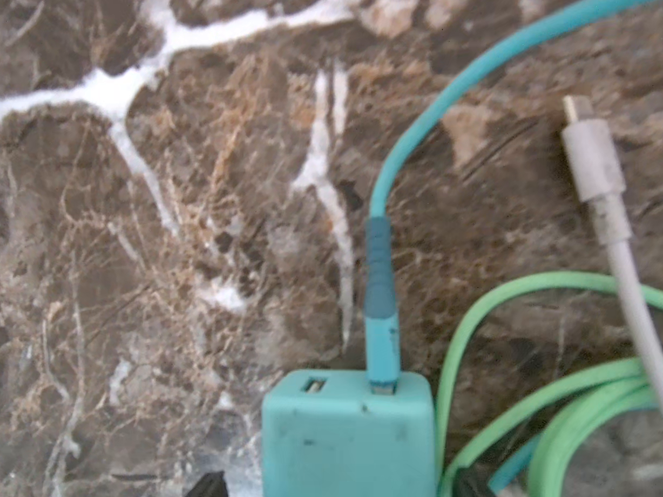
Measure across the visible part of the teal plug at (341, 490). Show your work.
Actual size ≈ 4.0 cm
Edge pixels: (263, 490), (437, 490)
Apparent size = 437 - 263 = 174 px
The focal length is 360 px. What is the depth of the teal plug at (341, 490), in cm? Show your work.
Depth = focal length · actual size / apparent size = 360 · 4.0 / 174 = 8.3 cm
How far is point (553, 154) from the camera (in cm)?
9.0
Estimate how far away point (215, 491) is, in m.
0.091
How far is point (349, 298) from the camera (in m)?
0.103
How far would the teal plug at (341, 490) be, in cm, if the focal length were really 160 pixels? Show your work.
Depth = focal length · actual size / apparent size = 160 · 4.0 / 174 = 3.7 cm
